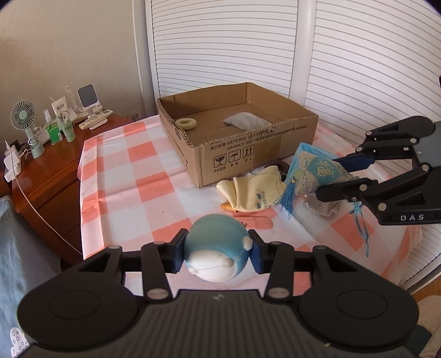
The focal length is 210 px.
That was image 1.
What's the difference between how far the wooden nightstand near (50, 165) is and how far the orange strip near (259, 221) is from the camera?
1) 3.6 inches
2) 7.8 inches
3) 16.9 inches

2) 7.8 inches

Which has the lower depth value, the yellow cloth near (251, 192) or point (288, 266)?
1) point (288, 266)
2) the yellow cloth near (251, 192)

1) point (288, 266)

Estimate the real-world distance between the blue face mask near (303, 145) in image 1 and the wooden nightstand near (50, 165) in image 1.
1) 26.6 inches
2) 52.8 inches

1) 26.6 inches

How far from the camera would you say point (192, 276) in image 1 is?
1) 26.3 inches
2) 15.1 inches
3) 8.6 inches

3) 8.6 inches

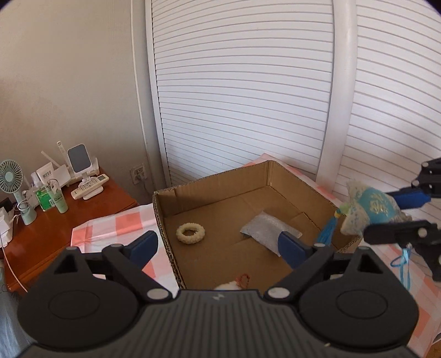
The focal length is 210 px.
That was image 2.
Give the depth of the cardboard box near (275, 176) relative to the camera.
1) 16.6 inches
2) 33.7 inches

1) 16.6 inches

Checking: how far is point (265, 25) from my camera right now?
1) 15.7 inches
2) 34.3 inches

1) 15.7 inches

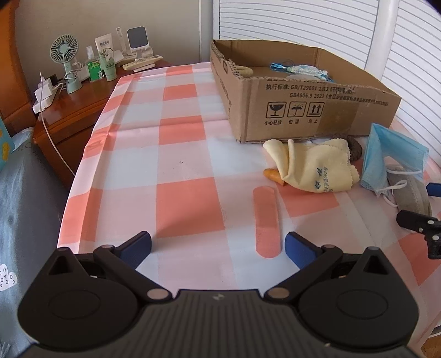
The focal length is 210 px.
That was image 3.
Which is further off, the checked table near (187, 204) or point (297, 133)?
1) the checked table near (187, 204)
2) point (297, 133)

2) point (297, 133)

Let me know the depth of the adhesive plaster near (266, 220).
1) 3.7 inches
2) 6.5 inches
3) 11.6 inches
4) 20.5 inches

2) 6.5 inches

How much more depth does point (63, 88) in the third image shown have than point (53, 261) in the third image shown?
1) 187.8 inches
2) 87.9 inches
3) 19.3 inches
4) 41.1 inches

3) 19.3 inches

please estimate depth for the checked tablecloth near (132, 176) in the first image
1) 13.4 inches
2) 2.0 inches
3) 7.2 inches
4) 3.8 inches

1) 13.4 inches

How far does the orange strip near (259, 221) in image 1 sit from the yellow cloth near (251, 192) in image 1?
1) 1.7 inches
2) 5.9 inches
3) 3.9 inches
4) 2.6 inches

1) 1.7 inches

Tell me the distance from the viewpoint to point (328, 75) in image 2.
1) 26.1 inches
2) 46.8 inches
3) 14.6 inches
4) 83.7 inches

3) 14.6 inches

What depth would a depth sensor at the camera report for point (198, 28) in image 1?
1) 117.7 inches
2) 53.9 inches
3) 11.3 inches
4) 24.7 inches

4) 24.7 inches

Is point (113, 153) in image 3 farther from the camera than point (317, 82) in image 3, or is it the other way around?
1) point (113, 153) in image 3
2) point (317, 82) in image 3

1) point (113, 153) in image 3

